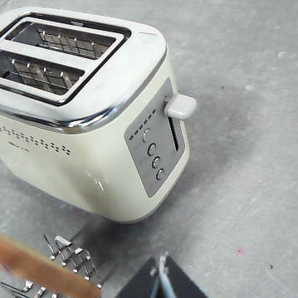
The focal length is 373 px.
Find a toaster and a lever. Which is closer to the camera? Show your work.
Toaster: pixel (79, 121), depth ≈ 31.5 cm
Lever: pixel (180, 105), depth ≈ 36.4 cm
Comparison: 31.5 < 36.4
Closer to the camera: toaster
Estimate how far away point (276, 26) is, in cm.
62.1
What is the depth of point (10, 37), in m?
0.42
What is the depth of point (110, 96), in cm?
32.1
